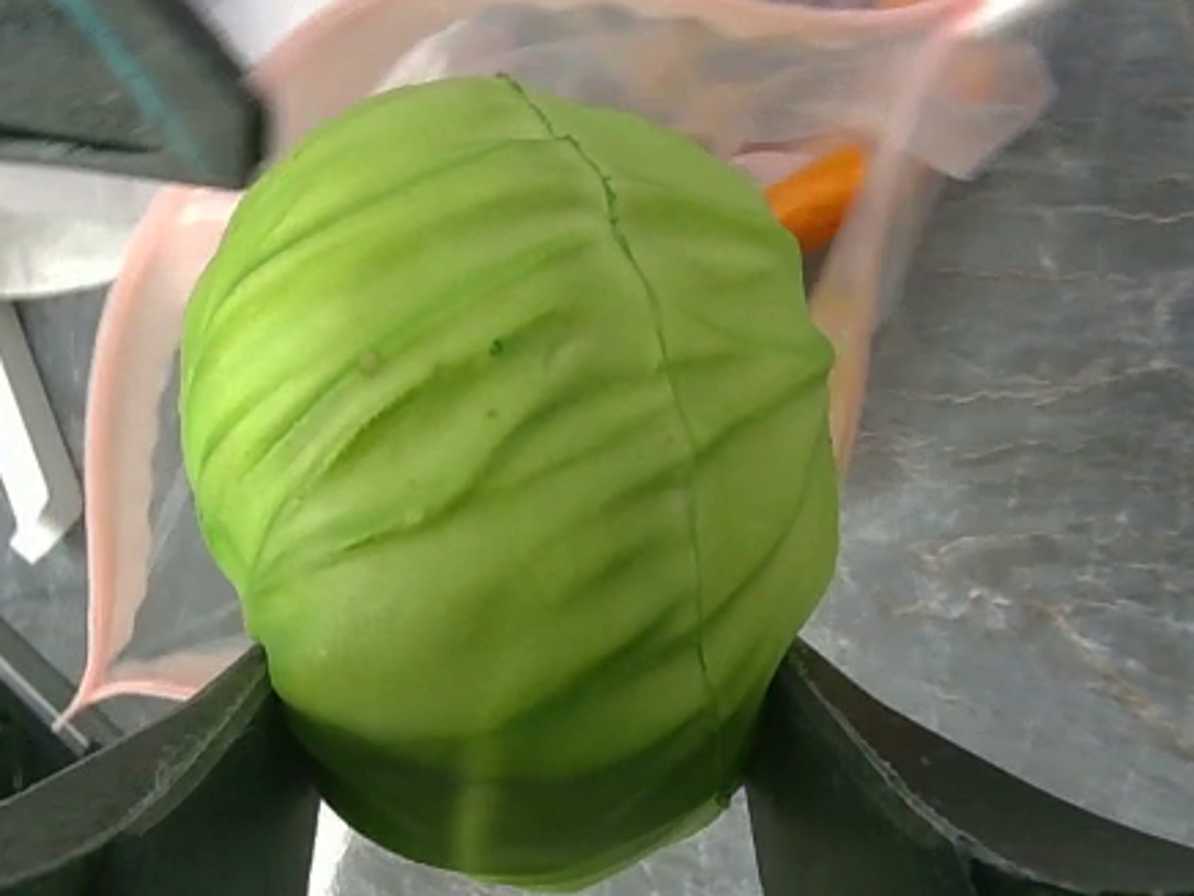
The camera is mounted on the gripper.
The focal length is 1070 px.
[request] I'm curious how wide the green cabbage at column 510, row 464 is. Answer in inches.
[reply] 2.8
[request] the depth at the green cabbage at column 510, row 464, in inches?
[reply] 3.9
